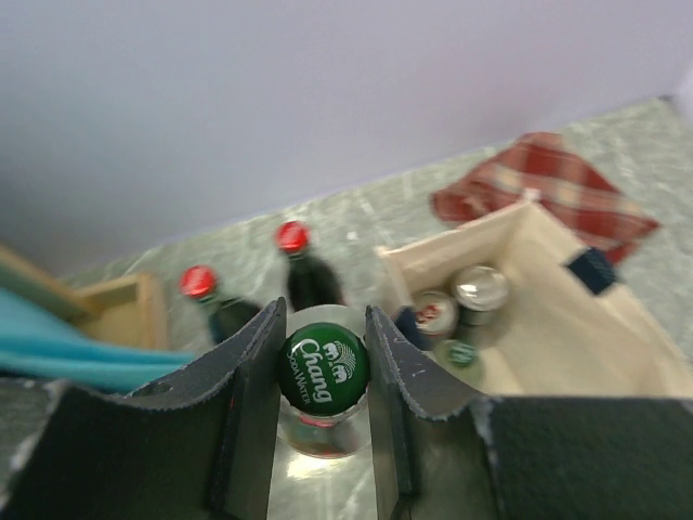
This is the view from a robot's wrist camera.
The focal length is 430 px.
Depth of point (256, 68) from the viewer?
Around 48.7 cm
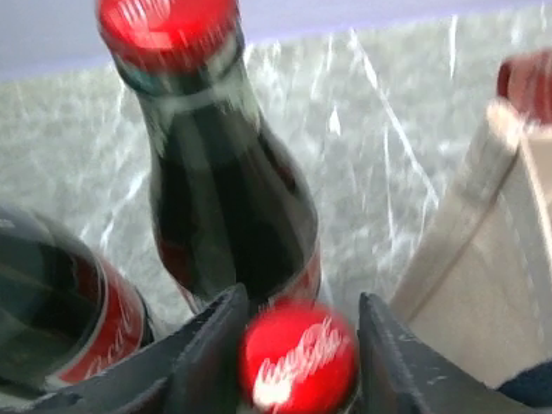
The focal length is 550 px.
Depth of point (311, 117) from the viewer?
Around 43.7 cm
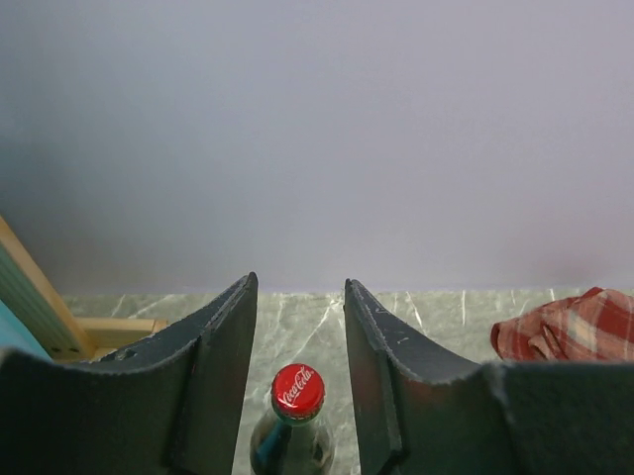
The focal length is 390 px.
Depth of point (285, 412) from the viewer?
Around 19.1 cm
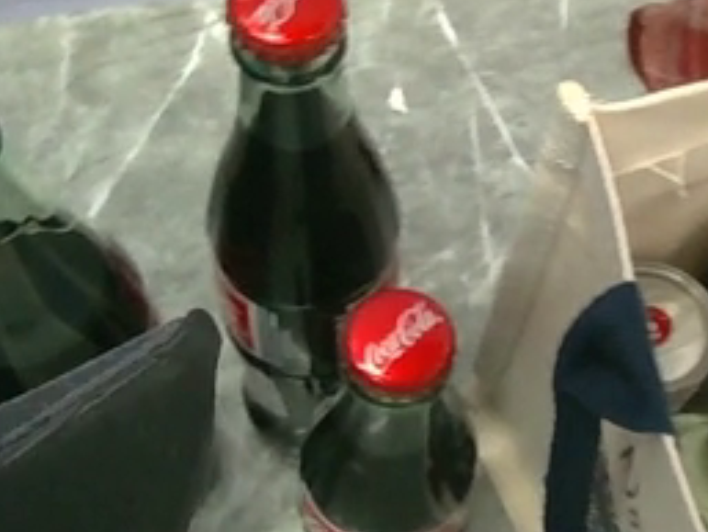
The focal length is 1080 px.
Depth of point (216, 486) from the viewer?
Around 49.3 cm
